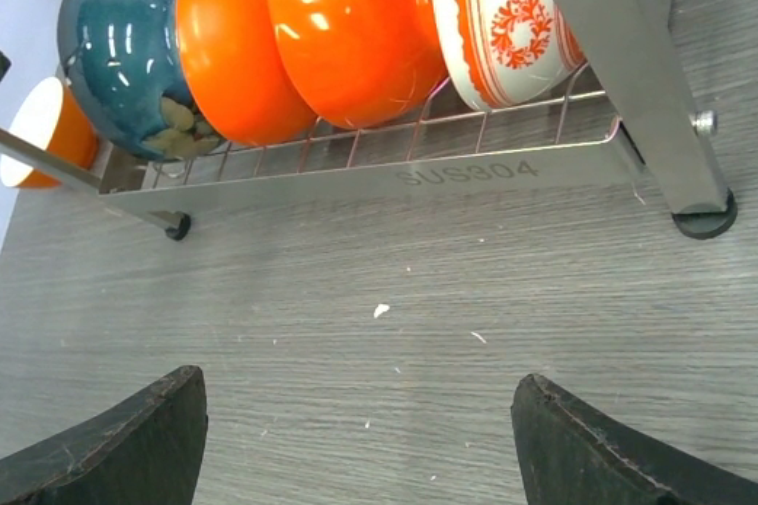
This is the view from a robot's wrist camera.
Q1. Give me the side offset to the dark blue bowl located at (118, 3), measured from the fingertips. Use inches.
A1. 5.1 left

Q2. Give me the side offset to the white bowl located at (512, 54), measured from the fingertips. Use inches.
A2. 2.0 right

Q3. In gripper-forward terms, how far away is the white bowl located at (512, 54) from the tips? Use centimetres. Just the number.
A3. 12.2

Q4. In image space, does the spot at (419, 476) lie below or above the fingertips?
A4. Below.

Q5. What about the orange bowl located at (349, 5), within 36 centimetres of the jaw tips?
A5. Yes.

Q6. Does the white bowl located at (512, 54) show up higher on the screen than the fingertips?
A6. Yes.

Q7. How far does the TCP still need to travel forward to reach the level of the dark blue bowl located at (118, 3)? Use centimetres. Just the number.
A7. 25.4

